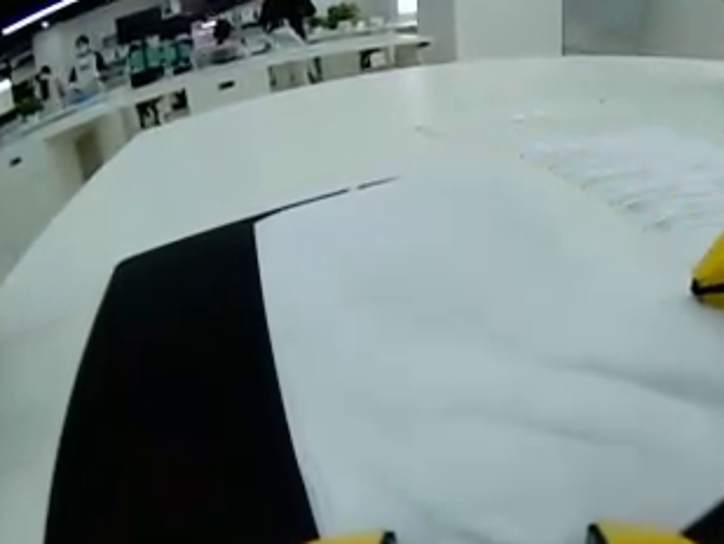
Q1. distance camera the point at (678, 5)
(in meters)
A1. 2.202m

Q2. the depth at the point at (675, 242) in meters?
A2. 0.211m

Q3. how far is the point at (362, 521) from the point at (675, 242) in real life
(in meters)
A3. 0.199m

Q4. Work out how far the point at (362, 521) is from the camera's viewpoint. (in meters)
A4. 0.129m

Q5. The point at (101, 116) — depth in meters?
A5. 2.147m

